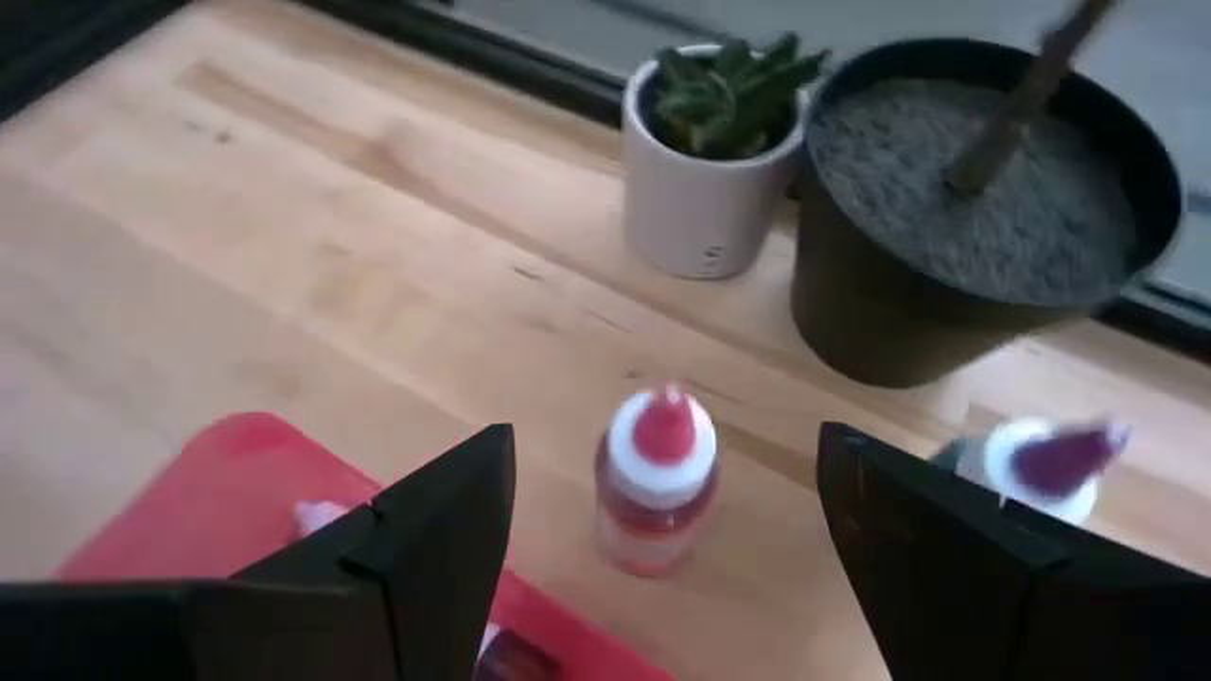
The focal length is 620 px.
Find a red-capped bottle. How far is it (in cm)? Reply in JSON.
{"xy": [657, 470], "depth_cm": 14.8}
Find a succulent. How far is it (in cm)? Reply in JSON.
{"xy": [725, 95], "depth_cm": 22.7}
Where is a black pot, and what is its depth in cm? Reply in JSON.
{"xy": [894, 328], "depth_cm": 21.2}
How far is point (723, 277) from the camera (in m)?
0.291
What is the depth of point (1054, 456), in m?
0.141
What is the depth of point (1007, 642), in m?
0.062
